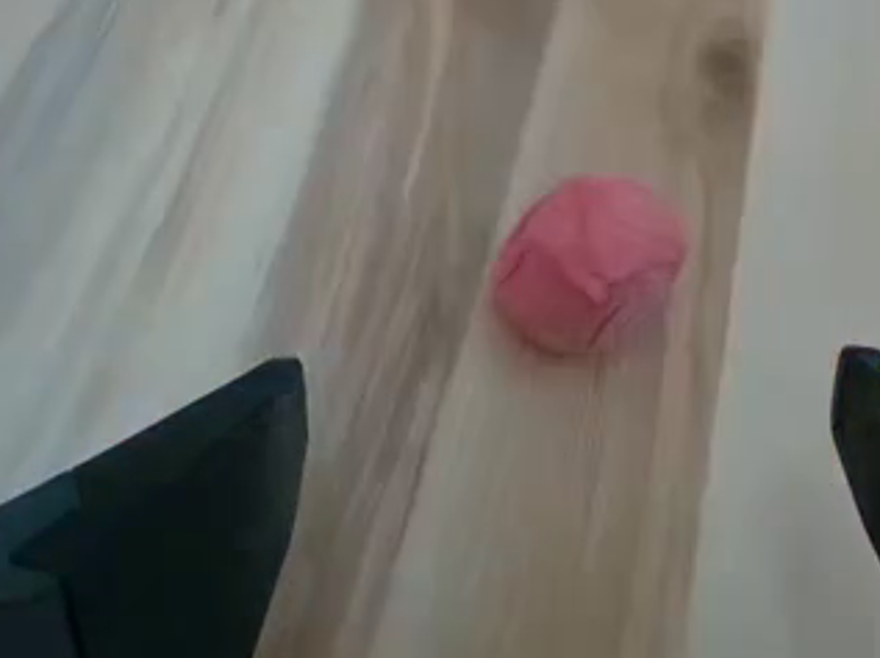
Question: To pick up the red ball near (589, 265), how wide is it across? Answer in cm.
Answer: I'd estimate 2.7 centimeters.

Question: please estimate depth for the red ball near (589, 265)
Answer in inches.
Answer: Depth: 5.3 inches.

